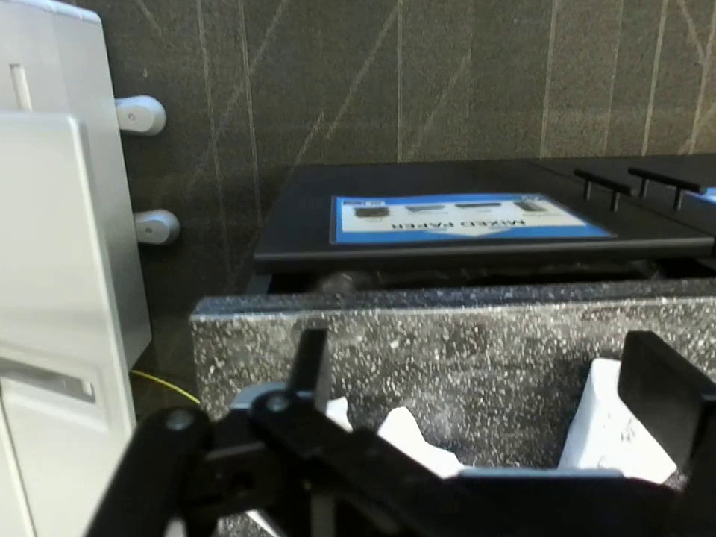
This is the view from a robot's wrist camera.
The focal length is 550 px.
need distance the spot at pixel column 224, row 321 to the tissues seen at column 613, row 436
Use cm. 24.1 centimetres
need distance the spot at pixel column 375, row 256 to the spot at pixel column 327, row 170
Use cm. 54.0 centimetres
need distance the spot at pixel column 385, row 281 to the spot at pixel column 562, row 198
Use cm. 31.3 centimetres
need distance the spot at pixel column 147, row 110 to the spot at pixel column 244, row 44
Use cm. 23.1 centimetres
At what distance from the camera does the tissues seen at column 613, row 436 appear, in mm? 310 millimetres
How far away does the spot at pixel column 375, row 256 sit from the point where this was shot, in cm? 52.5 centimetres
